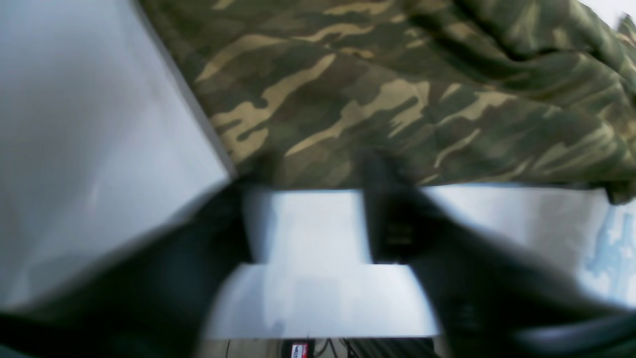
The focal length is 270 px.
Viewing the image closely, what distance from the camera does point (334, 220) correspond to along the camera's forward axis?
188mm

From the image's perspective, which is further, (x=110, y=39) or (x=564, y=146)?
(x=564, y=146)

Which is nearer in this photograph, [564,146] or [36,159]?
[36,159]

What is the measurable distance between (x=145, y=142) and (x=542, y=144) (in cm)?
29.8

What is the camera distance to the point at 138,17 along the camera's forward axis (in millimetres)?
168

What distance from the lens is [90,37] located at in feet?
0.529

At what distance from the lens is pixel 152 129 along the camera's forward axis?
0.548 feet

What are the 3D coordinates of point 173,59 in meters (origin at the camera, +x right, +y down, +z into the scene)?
(-0.096, -0.078, 0.172)

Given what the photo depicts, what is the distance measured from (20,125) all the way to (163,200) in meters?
0.088

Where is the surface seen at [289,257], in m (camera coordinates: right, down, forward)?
(-0.023, 0.052, 0.185)

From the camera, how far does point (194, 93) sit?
17.3cm

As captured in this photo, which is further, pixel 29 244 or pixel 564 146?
pixel 564 146

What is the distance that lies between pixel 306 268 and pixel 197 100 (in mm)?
133

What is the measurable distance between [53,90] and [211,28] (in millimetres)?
100

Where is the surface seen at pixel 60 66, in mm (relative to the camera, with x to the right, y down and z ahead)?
(-155, -68, 156)

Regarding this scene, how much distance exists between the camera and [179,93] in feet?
0.563

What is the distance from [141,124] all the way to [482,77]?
262mm

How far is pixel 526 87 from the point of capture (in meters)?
0.234

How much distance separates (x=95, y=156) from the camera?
159mm

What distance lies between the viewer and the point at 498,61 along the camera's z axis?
227 mm

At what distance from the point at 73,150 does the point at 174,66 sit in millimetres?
77
